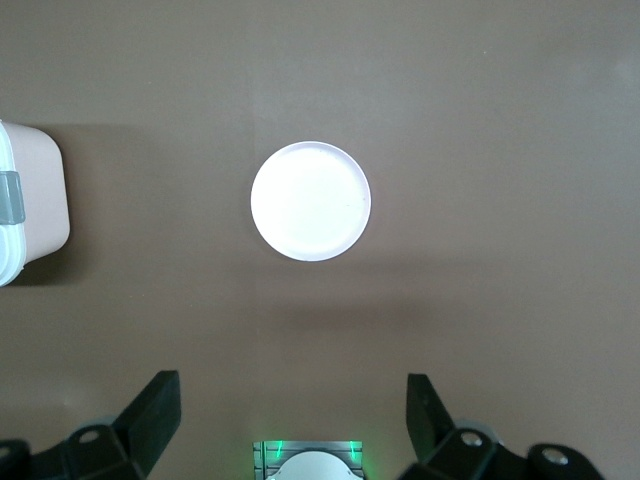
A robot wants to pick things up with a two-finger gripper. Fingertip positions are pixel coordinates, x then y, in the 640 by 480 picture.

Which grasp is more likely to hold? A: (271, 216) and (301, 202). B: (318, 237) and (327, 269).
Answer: B

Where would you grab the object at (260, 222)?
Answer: [[345, 223], [365, 236]]

